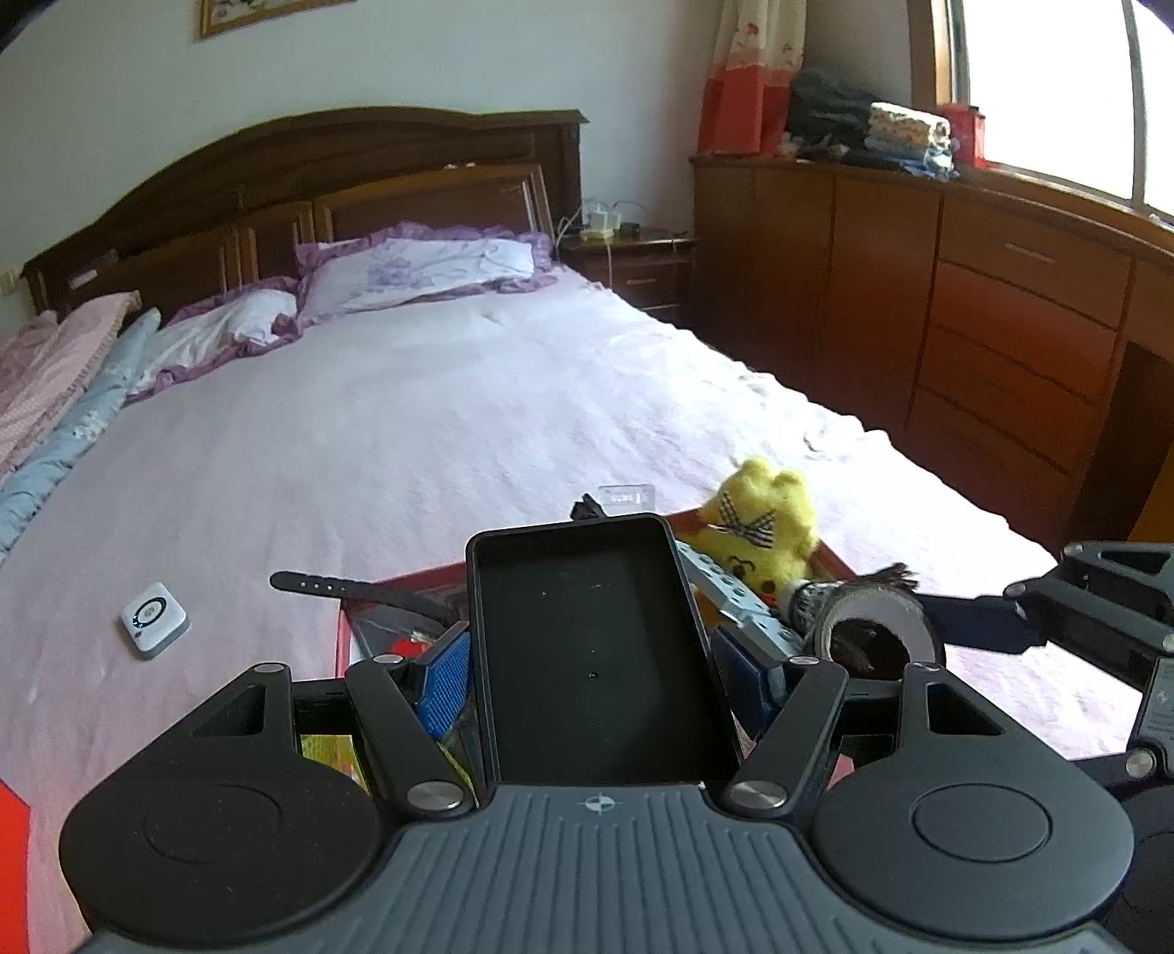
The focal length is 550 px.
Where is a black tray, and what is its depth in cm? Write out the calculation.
Position in the image: (593, 645)
Edge pixels: (471, 668), (706, 645)
Span in pixels = √((706 - 471)² + (668 - 645)²) = 236 px
Real span ≈ 6.1 cm
Distance = focal length · real span / span in pixels = 550 · 6.1 / 236 = 14.2 cm
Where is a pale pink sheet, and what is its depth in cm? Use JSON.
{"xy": [440, 411], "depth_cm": 71.3}
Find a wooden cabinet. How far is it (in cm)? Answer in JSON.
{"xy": [992, 309], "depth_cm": 95.1}
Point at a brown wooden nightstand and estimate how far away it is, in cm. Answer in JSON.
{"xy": [639, 268], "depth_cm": 161.3}
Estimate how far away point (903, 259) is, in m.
1.14
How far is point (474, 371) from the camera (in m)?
0.83
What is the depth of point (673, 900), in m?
0.04
